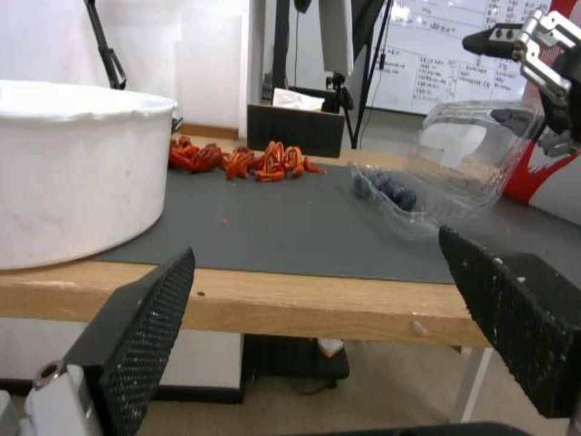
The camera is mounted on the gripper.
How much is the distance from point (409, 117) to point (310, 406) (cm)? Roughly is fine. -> about 261 cm
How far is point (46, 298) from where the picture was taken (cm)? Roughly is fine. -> about 20 cm
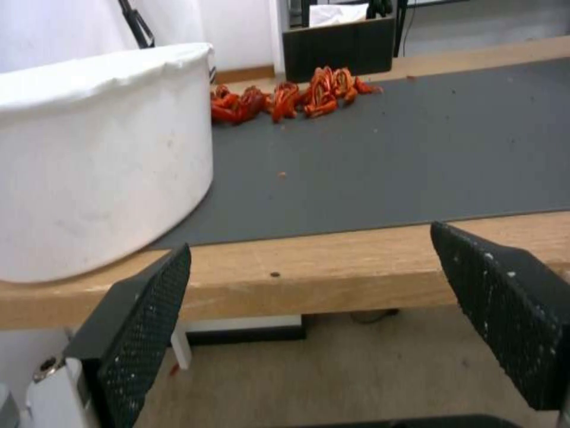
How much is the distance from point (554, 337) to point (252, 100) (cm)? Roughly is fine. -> about 41 cm
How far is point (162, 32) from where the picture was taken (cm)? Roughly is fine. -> about 75 cm
